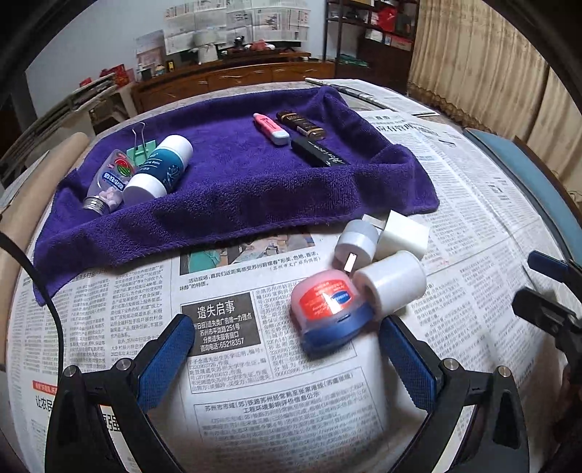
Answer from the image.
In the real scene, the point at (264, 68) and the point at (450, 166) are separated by 1940mm, point to point.
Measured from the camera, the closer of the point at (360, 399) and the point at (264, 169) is the point at (360, 399).
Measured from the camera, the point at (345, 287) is 105mm away.
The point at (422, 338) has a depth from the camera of 104mm.
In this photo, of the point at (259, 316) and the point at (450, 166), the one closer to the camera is the point at (259, 316).
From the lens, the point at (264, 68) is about 1421mm away.
